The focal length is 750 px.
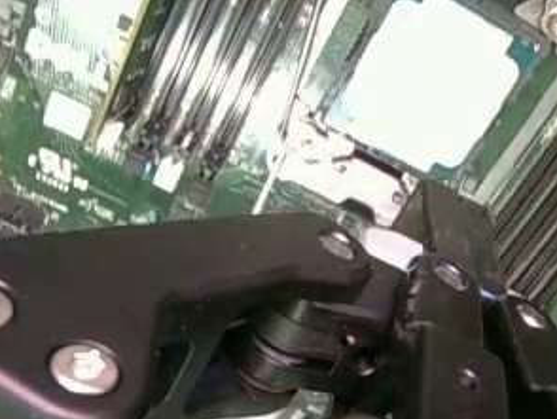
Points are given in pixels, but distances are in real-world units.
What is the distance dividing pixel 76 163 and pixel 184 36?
0.203ft

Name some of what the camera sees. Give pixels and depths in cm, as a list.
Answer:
- cpu (429, 78): 22.4 cm

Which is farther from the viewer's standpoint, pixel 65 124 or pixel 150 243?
pixel 65 124

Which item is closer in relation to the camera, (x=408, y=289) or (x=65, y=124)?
(x=408, y=289)

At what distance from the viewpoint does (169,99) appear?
0.246 metres

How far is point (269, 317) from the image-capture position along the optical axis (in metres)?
0.110

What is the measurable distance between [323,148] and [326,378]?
137mm

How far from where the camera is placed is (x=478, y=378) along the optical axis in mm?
93

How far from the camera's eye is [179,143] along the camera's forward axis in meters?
0.248

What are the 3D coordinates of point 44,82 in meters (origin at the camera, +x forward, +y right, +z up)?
(0.255, -0.073, 0.040)

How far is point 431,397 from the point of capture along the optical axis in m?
0.086

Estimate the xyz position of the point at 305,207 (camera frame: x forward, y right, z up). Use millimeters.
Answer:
(261, 10, 0)

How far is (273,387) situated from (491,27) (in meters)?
0.145

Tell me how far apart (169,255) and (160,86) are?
0.154 metres

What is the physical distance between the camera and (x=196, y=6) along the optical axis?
232mm

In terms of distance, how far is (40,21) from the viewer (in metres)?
0.245

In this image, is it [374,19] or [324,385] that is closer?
[324,385]

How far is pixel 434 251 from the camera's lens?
13.8 centimetres
